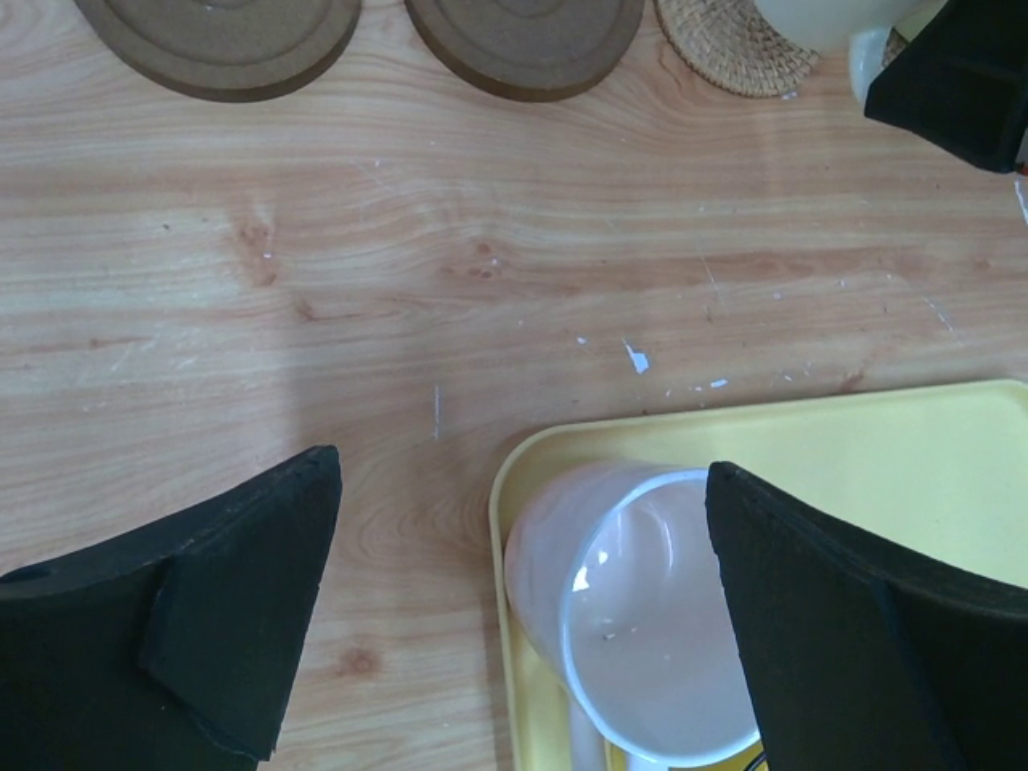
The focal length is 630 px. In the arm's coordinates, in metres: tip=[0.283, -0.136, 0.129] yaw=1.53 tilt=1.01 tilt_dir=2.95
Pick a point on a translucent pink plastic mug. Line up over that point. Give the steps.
Translucent pink plastic mug: at (643, 628)
Spot straight below the gripper: (456, 465)
Offset right in the picture ≈ 0.080 m
Offset up in the picture ≈ -0.067 m
Picture right, in the arm's axes = (cos(yaw), sin(yaw)) = (cos(1.53), sin(1.53)) = (0.041, 0.999)
Picture up, in the arm's axes = (-sin(yaw), cos(yaw)) = (-0.999, 0.041)
Move = offset right × picture right + offset up × picture up = 0.080 × (0.041, 0.999) + (-0.067) × (-0.999, 0.041) = (0.070, 0.077) m
Goal = tip + move = (0.283, -0.136) + (0.070, 0.077) = (0.353, -0.059) m
Distance to move = √(0.070² + 0.077²) = 0.104 m
Lined up before the move (within 0.02 m)? 0.104 ≥ 0.02, so no
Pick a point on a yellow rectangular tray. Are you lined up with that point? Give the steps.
Yellow rectangular tray: at (900, 450)
Spot straight below the gripper: (456, 465)
Offset right in the picture ≈ 0.224 m
Offset up in the picture ≈ 0.013 m
Picture right, in the arm's axes = (cos(yaw), sin(yaw)) = (cos(1.53), sin(1.53)) = (0.041, 0.999)
Picture up, in the arm's axes = (-sin(yaw), cos(yaw)) = (-0.999, 0.041)
Move = offset right × picture right + offset up × picture up = 0.224 × (0.041, 0.999) + 0.013 × (-0.999, 0.041) = (-0.004, 0.224) m
Goal = tip + move = (0.283, -0.136) + (-0.004, 0.224) = (0.279, 0.088) m
Distance to move = √((-0.004)² + 0.224²) = 0.224 m
Lined up (within 0.02 m)? 0.224 ≥ 0.02, so no
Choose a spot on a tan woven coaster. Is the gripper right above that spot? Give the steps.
Tan woven coaster: at (731, 26)
Spot straight below the gripper: (456, 465)
Offset right in the picture ≈ 0.122 m
Offset up in the picture ≈ 0.213 m
Picture right, in the arm's axes = (cos(yaw), sin(yaw)) = (cos(1.53), sin(1.53)) = (0.041, 0.999)
Picture up, in the arm's axes = (-sin(yaw), cos(yaw)) = (-0.999, 0.041)
Move = offset right × picture right + offset up × picture up = 0.122 × (0.041, 0.999) + 0.213 × (-0.999, 0.041) = (-0.208, 0.131) m
Goal = tip + move = (0.283, -0.136) + (-0.208, 0.131) = (0.075, -0.005) m
Distance to move = √((-0.208)² + 0.131²) = 0.246 m
Lined up (within 0.02 m)? 0.246 ≥ 0.02, so no
